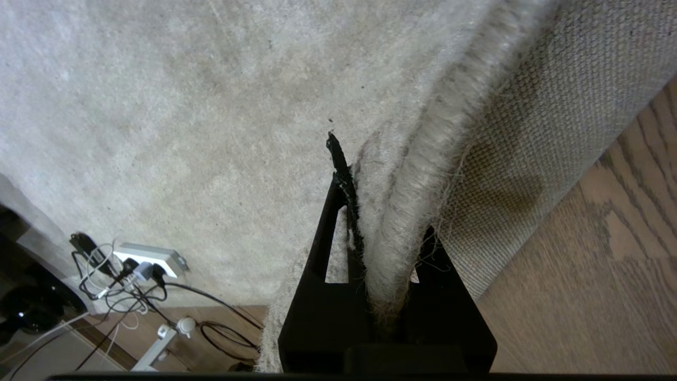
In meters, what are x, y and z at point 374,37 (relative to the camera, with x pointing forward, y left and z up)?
(0.289, -0.027, 0.133)

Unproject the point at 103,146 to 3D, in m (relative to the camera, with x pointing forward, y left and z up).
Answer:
(0.569, 0.406, 0.083)

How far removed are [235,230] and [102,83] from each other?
283 mm

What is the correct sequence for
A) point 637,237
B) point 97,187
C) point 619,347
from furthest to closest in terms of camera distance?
point 97,187 → point 619,347 → point 637,237

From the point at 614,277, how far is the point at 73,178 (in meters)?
0.901

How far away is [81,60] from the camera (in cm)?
46.3

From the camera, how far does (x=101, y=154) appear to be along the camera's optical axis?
23.09 inches

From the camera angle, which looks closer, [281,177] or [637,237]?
[637,237]

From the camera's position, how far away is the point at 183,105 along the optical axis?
43.4 centimetres

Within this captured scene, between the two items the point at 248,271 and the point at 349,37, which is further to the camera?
the point at 248,271

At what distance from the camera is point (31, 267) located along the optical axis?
3.925 ft

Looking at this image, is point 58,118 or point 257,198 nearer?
point 257,198

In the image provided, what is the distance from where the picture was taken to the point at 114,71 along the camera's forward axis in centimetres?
44.8

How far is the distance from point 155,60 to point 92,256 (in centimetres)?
70.6

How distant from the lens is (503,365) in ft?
1.567

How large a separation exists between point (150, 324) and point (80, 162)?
634 mm

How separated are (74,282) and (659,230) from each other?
4.992 feet

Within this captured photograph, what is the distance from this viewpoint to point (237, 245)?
586mm

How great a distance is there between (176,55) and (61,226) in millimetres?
777

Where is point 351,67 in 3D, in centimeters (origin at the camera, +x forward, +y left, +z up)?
(31.4, -0.8, 11.7)

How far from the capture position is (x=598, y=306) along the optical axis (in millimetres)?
363

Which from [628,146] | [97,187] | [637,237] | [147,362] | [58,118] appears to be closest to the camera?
[628,146]

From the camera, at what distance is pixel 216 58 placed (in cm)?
37.1
